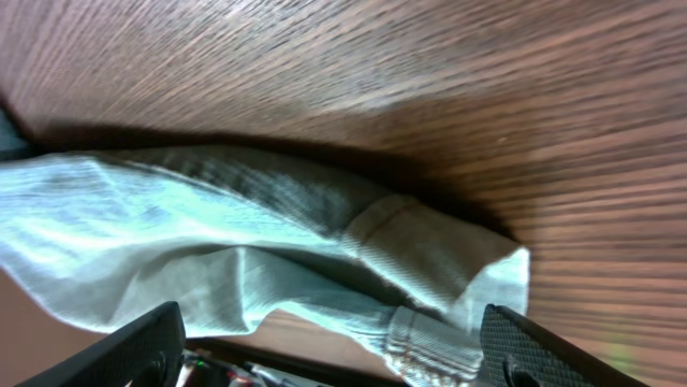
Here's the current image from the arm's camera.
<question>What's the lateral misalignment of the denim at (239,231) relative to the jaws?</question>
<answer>4.2 centimetres to the left</answer>
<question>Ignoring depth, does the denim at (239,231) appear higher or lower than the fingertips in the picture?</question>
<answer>higher</answer>
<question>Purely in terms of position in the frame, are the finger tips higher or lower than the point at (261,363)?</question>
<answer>higher</answer>
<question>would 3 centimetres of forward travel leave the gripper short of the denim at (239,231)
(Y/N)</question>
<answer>Y</answer>
